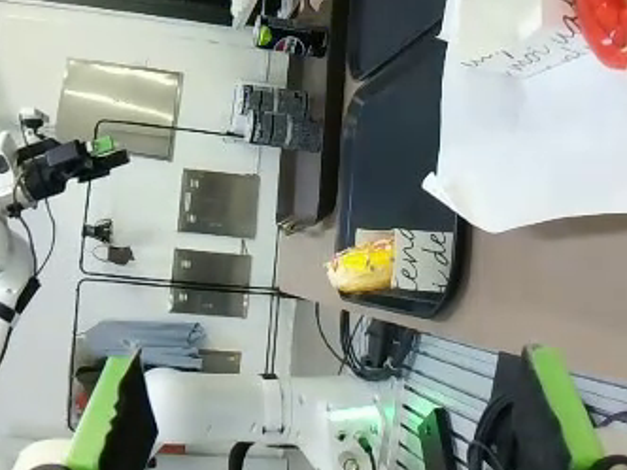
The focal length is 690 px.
In this image, the depth of the point at x=55, y=268 is roughly 2.78 meters.
The photo places the point at x=271, y=402 at a depth of 0.92 meters.
From the viewpoint of this photo, the point at x=208, y=161 is 2.79 meters away.
The point at x=99, y=23 and the point at x=72, y=340 are 1.35 meters apart.
The photo places the point at x=72, y=340 at a depth of 2.82 meters.
